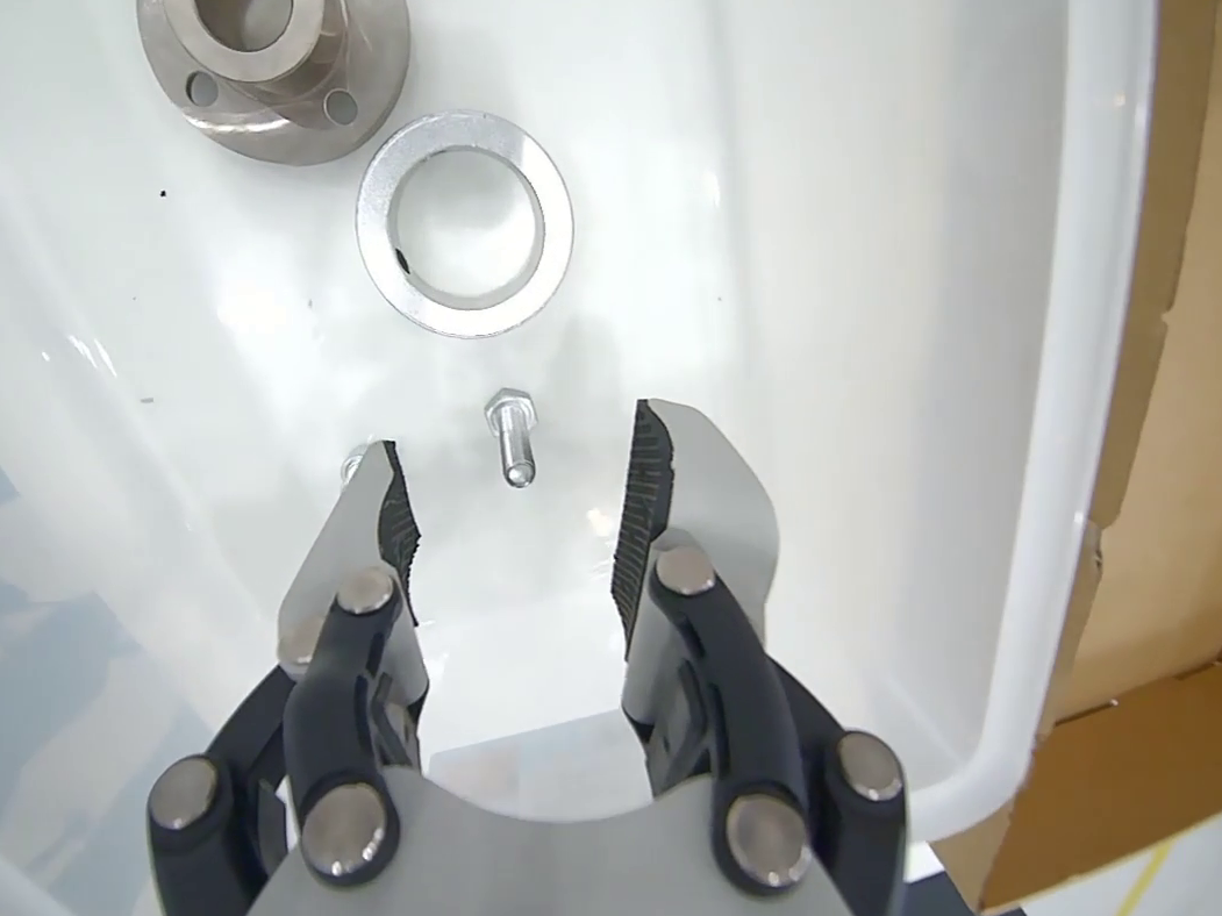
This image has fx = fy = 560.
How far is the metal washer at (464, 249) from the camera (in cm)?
12.7
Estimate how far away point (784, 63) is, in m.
0.136
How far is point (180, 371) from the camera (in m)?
0.152
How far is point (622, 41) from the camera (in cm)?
13.1
